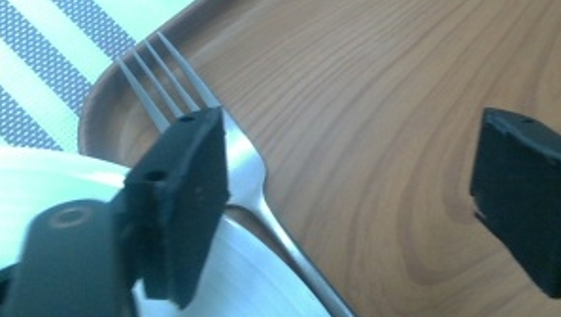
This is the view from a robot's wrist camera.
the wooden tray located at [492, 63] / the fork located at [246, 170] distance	11.0 cm
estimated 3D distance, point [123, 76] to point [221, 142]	6.4 cm
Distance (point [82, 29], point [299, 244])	11.7 cm
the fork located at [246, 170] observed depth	14.8 cm
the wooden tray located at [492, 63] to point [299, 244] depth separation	2.1 cm
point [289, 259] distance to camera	14.0 cm
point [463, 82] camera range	16.1 cm
